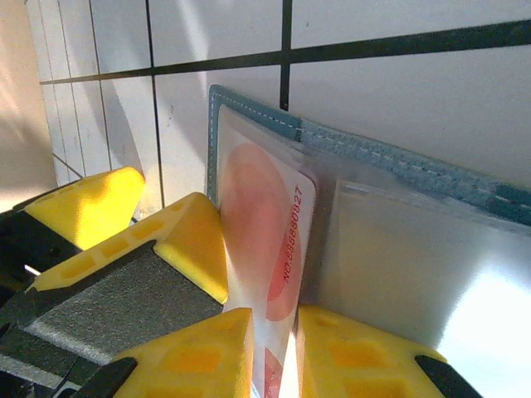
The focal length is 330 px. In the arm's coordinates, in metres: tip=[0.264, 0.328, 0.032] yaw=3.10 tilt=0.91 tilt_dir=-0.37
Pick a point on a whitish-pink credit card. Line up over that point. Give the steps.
Whitish-pink credit card: pixel (266, 196)
Where the gripper would land: (279, 319)
Error right in the picture ≈ -0.006 m
Error up in the picture ≈ 0.036 m
Picture right, in the arm's axes = (cos(yaw), sin(yaw)) = (cos(3.10), sin(3.10)) = (-0.999, 0.042)
Picture up, in the arm's axes = (-sin(yaw), cos(yaw)) = (-0.042, -0.999)
Move = error right · picture right + error up · picture up = -0.006 · (-0.999, 0.042) + 0.036 · (-0.042, -0.999) = (0.004, -0.036) m
Target = tip + move = (0.264, 0.328) + (0.004, -0.036) = (0.268, 0.292) m
Distance to move = √(0.004² + (-0.036)²) = 0.036 m
Lined up before the move (within 0.02 m)? 0.036 ≥ 0.02, so no
